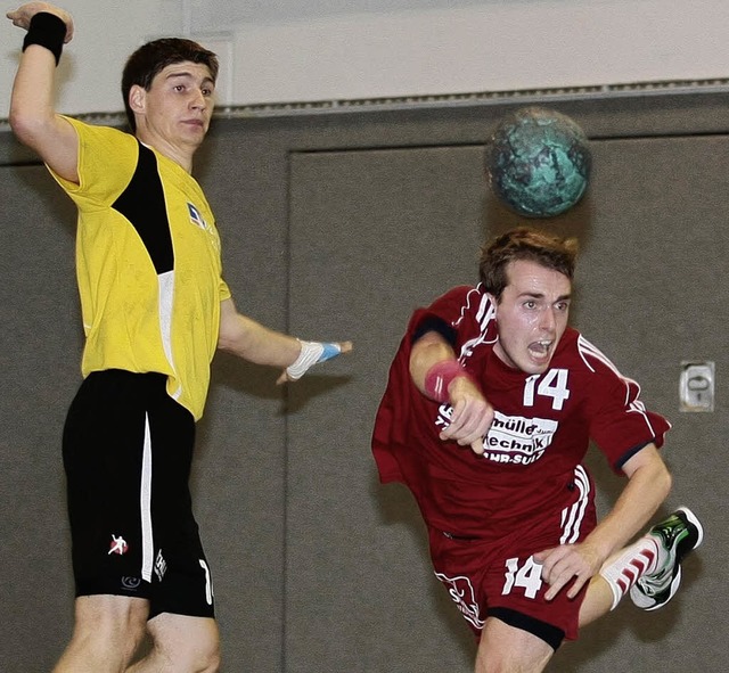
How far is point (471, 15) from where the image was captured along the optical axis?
10.6m

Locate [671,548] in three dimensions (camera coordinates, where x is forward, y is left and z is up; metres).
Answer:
(8.45, -1.02, -0.70)

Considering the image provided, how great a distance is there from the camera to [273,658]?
36.4 feet

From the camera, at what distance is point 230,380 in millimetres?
11359

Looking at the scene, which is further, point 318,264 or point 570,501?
point 318,264

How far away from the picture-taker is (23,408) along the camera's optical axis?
466 inches

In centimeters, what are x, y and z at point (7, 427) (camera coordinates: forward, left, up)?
(1186, 166, -42)

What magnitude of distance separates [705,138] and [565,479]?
268 cm

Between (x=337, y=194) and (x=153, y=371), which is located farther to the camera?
(x=337, y=194)

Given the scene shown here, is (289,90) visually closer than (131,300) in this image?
No

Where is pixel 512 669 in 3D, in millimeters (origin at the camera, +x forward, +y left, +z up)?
(7367, -426, -961)

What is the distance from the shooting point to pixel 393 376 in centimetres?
802

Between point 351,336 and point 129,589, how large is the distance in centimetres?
463

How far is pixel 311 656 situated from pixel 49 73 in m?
4.87

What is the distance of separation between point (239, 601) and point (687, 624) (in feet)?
6.94

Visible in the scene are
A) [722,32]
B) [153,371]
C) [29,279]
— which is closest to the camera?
[153,371]

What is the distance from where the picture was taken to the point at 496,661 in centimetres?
740

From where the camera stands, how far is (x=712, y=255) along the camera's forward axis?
33.7 ft

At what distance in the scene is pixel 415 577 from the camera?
10.8m

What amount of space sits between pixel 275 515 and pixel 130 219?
4175mm

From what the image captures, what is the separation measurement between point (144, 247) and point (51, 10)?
0.73 metres

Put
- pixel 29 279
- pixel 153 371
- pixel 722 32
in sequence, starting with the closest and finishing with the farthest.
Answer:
pixel 153 371 → pixel 722 32 → pixel 29 279

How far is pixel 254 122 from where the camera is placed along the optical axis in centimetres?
1134
